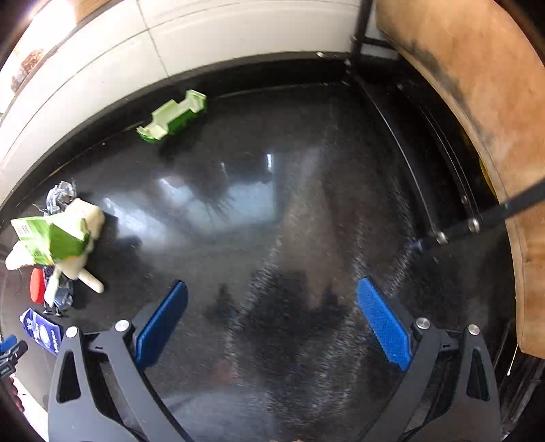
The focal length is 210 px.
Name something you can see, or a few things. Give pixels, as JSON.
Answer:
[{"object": "white tiled wall", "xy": [170, 44]}, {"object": "green carton", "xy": [57, 235]}, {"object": "brown padded chair", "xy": [484, 119]}]

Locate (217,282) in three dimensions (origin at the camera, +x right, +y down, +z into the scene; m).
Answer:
(-0.047, 0.049, 0.166)

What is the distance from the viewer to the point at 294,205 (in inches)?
7.12

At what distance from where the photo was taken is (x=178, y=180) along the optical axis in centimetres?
19.4

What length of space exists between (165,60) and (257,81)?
11.9 centimetres

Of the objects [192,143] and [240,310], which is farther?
[192,143]

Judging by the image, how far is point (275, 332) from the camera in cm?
15.2

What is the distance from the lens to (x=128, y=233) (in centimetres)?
18.1

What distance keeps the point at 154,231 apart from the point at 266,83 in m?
0.212

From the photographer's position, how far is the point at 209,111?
21.8 centimetres

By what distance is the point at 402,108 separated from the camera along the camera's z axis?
20.3 cm

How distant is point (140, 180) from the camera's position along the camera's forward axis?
7.78 inches

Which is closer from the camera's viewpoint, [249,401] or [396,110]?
[249,401]

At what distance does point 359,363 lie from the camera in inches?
5.62

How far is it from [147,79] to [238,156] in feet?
0.553

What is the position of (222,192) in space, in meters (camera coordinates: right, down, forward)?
(-0.047, -0.029, 0.187)

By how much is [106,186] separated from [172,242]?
0.451 feet

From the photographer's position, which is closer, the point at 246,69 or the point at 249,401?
the point at 249,401
